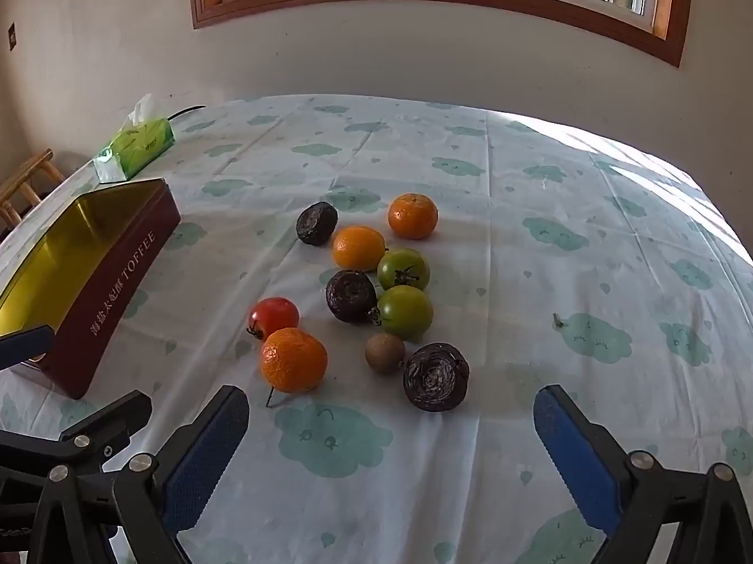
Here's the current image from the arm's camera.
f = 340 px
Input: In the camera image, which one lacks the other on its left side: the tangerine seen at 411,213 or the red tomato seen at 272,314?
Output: the red tomato
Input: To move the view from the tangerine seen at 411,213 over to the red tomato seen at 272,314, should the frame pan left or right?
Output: left
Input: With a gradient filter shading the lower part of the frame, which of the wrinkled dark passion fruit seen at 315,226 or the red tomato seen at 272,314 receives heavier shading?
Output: the red tomato
